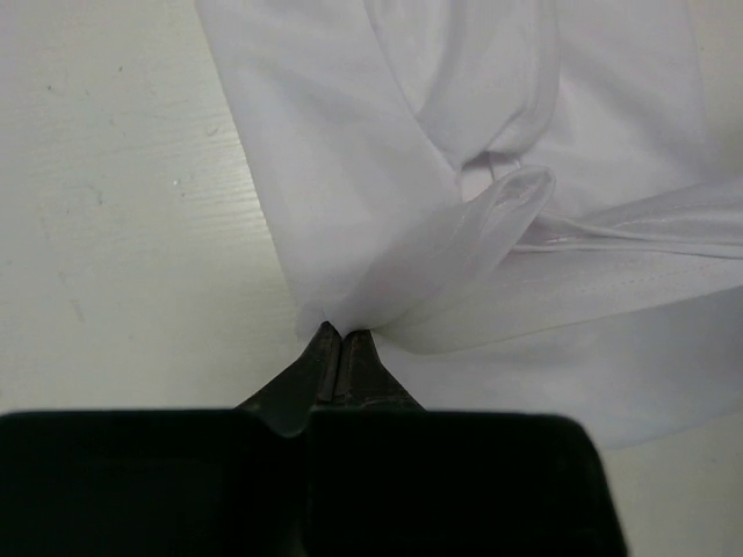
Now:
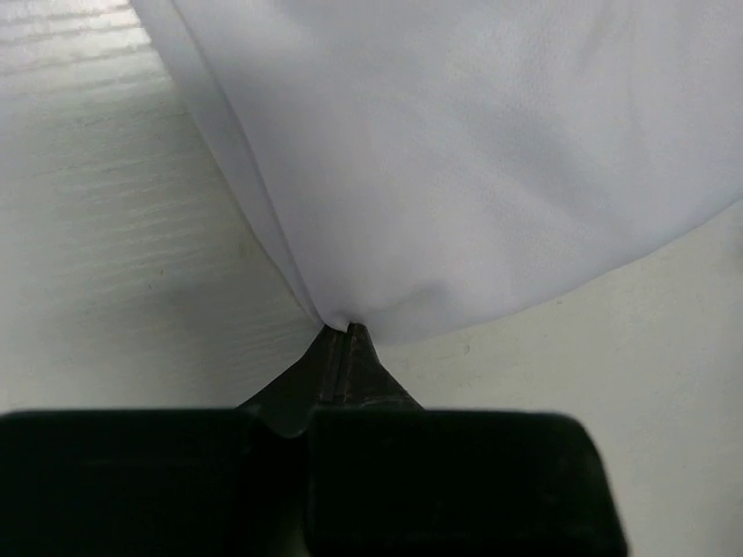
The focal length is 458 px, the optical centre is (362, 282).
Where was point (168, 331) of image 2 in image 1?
[251, 375]
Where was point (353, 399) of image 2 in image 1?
on the gripper
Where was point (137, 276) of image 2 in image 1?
[241, 342]
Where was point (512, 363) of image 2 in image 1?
hidden
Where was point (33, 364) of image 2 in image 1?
[185, 382]
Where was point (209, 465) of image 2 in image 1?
on the gripper
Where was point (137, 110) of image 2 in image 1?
[255, 263]
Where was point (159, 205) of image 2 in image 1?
[257, 307]
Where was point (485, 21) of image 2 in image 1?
[426, 226]
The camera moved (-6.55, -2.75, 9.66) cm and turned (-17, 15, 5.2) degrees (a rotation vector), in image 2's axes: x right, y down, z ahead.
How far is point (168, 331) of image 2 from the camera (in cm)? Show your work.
In image 1: (251, 375)
Lens distortion: small
With the camera's turn undone = (251, 375) rotated by (17, -15, -5.2) degrees = (119, 256)
Parallax in y = 256 - 331 = -75 px
Pixels from centre = 256 - 282 = -26 px
Depth = (focal length * move down - pixels from centre * move ahead) / parallax = (458 * (-2.75) - (-26) * 9.66) / (-75) = (-1259.5 - (-251.16)) / (-75) = -1008.34 / (-75) = 13.4 cm
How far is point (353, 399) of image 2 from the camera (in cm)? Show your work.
In image 1: it moves with the camera, so can't triangulate
Estimated depth ~ 8.4 cm
